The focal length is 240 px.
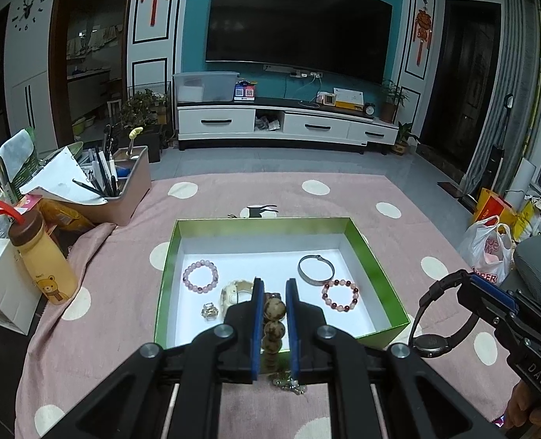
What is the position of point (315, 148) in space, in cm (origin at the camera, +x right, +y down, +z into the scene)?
(39.8, -63.6, 206.9)

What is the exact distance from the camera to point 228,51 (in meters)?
1.59

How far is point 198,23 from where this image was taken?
4.618ft

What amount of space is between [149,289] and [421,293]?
445mm

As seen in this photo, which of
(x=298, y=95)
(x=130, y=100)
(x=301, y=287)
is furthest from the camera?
(x=298, y=95)

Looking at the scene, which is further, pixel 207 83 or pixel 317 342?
pixel 207 83

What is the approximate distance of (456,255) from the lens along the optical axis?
1.427 feet

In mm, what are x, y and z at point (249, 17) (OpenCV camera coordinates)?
(-177, -1640, 1434)

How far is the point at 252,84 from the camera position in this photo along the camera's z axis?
1.73 meters

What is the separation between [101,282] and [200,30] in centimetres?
203.3

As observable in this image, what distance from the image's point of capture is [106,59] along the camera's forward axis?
2424mm

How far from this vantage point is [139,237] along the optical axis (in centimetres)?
39.3

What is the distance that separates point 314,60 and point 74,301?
2.23 meters

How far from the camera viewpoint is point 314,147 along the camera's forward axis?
205.5 cm

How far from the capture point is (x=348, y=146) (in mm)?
2104

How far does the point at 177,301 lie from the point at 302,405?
0.682 ft

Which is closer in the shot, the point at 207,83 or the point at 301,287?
the point at 301,287

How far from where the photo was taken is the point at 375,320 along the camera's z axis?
0.29 metres

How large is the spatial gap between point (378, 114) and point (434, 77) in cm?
99.4

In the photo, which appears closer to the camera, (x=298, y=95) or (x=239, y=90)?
(x=239, y=90)

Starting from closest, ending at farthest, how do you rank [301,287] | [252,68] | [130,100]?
[301,287] < [130,100] < [252,68]

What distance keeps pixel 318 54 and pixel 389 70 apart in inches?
32.50

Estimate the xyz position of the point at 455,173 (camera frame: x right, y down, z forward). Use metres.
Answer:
(2.017, -0.515, 2.014)
